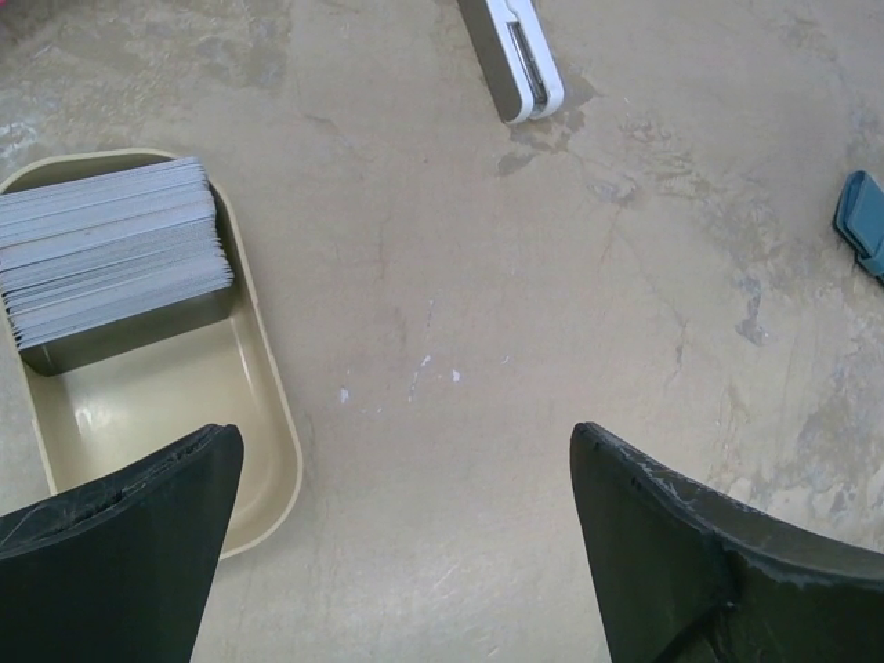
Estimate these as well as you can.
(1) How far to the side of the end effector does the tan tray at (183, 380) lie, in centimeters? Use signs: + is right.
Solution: -12
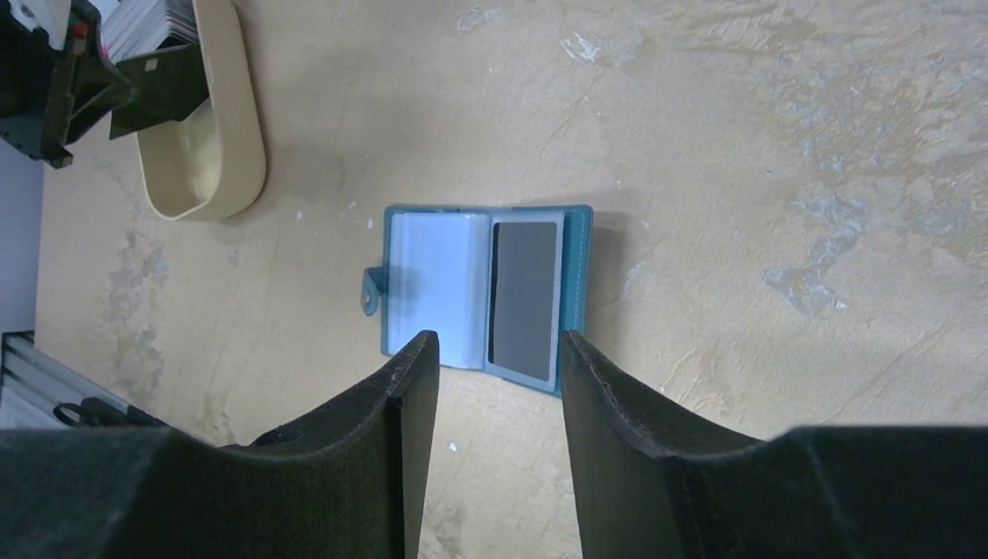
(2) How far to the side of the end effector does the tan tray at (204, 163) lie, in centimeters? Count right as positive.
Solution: -26
